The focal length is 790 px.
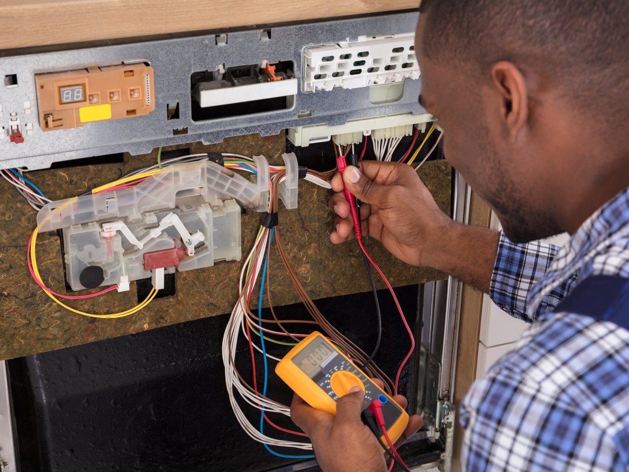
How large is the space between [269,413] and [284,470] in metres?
0.14

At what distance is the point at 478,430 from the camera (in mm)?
733

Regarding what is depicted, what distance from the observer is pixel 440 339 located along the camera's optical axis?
149cm

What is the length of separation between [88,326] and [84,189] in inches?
8.6

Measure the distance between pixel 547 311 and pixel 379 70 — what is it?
0.41m

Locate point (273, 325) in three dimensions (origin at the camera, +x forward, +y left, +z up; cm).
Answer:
(135, 7, -15)

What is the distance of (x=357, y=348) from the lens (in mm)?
1427

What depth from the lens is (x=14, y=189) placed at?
1.04m

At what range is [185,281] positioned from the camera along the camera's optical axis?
120 centimetres

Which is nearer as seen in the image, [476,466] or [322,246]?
[476,466]

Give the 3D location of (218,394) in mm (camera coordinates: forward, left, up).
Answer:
(1373, 168, -277)

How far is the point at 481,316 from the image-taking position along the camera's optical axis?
142 cm

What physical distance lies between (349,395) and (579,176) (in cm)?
53

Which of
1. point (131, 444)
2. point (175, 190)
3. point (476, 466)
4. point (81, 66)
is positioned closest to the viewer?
point (476, 466)

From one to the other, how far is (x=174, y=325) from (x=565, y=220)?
2.21ft

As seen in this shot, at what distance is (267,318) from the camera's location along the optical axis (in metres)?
1.34

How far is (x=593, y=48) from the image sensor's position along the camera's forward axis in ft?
2.50

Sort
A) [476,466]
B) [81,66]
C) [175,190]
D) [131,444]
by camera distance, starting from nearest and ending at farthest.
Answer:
[476,466] → [81,66] → [175,190] → [131,444]

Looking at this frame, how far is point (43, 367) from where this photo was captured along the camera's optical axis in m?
1.22

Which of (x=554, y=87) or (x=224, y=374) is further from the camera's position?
(x=224, y=374)

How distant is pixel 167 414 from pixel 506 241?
0.64 m

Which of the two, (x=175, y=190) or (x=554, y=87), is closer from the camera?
(x=554, y=87)

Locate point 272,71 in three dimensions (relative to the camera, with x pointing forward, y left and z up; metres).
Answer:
(1.06, 0.06, 0.22)
